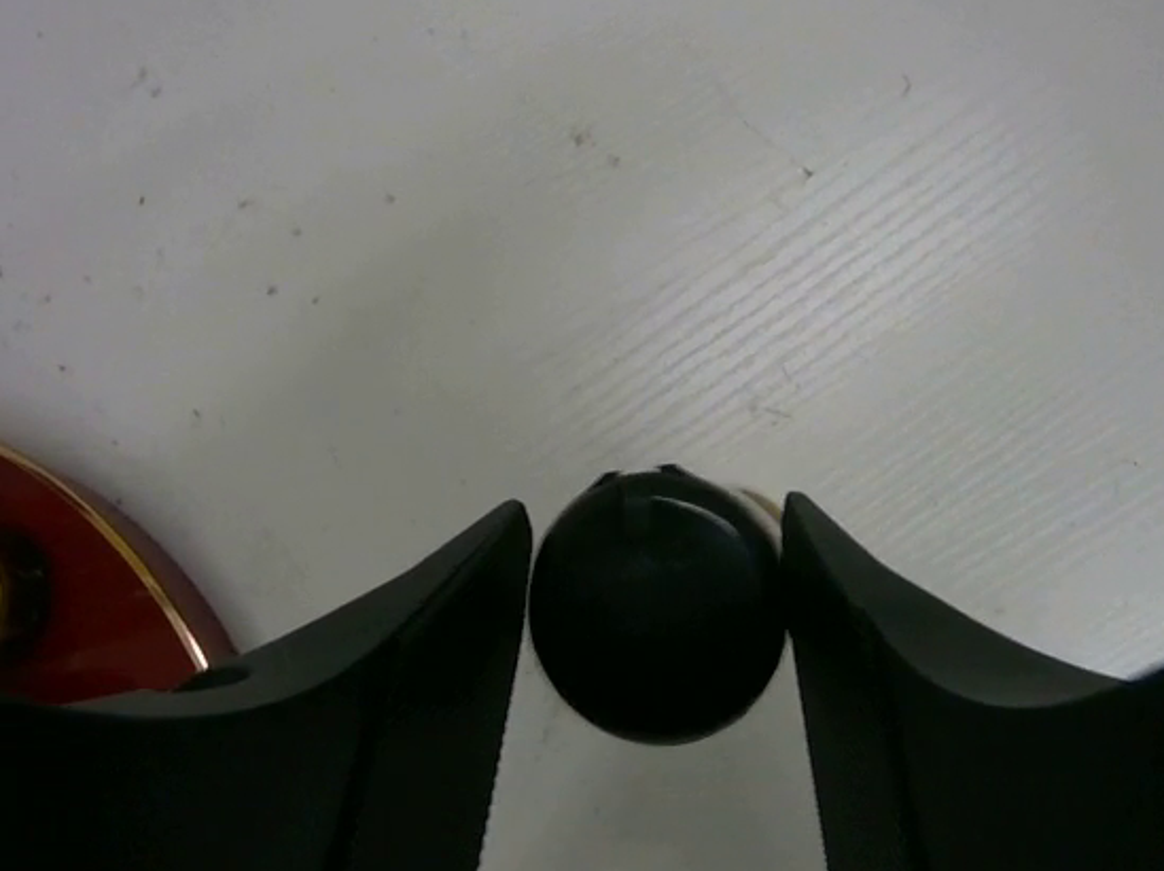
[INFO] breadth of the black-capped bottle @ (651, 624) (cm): 3.7
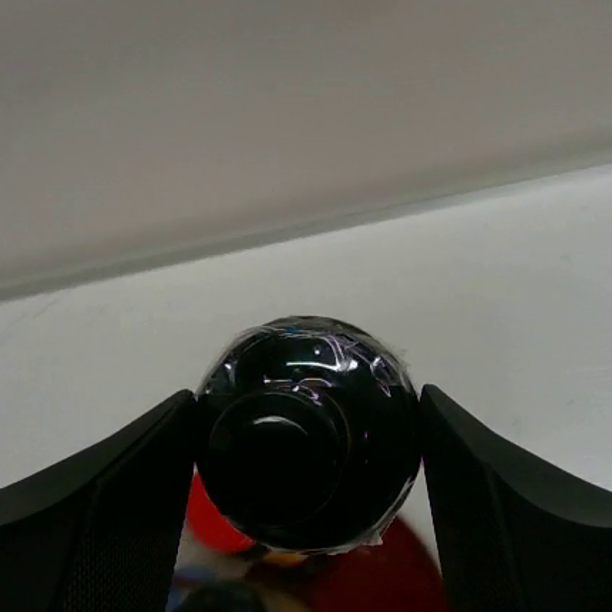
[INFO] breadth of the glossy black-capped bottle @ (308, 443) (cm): 4.9
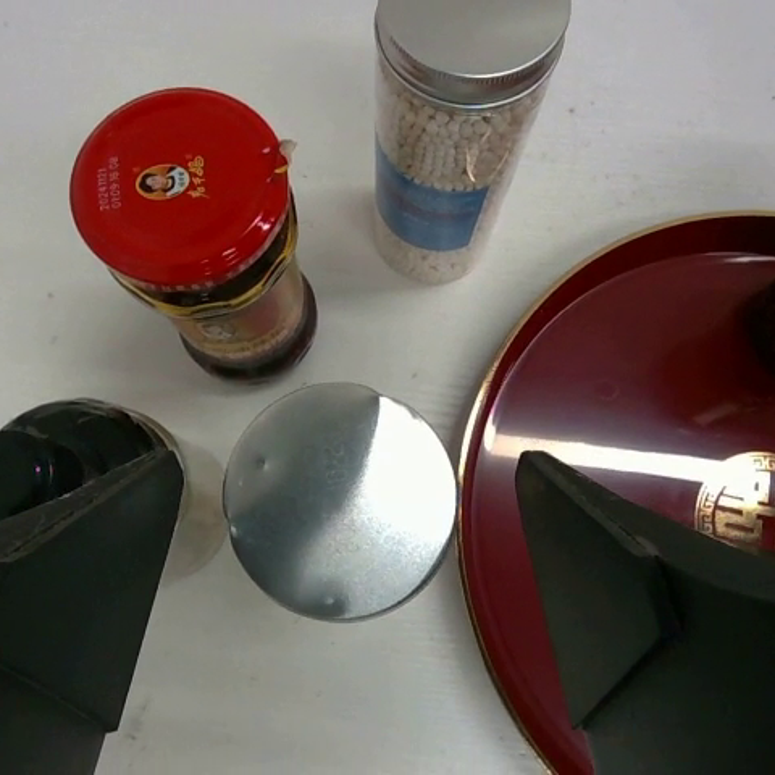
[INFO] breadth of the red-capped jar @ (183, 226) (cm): 6.2
